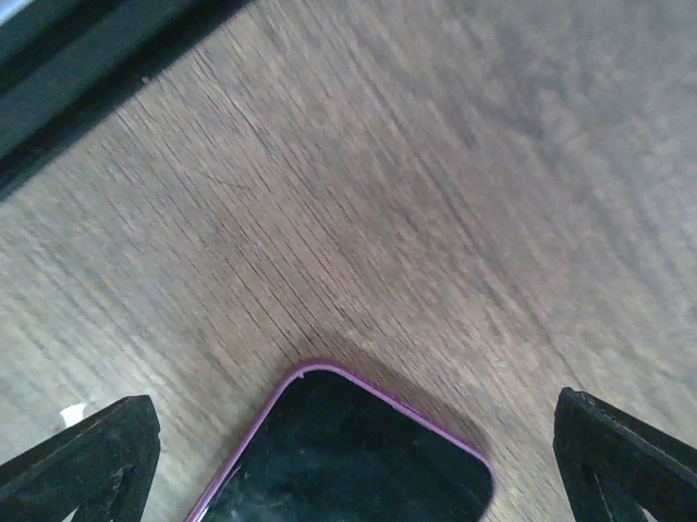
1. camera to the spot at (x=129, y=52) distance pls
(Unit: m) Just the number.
0.109
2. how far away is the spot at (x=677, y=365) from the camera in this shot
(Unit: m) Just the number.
0.134
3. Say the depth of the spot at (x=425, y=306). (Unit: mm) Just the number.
123
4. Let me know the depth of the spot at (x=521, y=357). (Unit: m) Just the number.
0.128
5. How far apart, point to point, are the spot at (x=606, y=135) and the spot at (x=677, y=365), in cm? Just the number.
7.7
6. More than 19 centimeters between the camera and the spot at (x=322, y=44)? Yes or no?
No.
